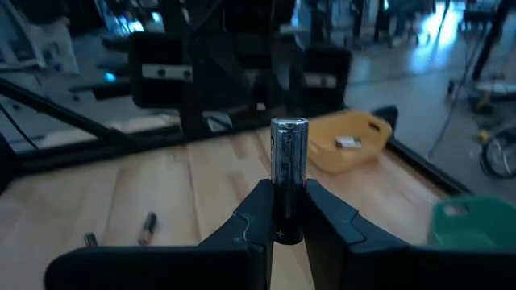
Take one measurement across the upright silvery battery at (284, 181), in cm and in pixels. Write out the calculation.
Real size ≈ 1.2 cm
Edges: (272, 181), (304, 181)
Size in pixels = 304 - 272 = 32 px
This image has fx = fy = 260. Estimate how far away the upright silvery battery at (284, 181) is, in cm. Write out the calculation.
Distance = focal length * real size / size in pixels = 260 * 1.2 / 32 = 9.8 cm
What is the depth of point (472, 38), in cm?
379.0
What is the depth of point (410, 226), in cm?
36.7
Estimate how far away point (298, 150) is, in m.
0.093
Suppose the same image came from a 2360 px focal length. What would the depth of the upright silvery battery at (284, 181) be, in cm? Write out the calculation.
Distance = focal length * real size / size in pixels = 2360 * 1.2 / 32 = 88.5 cm
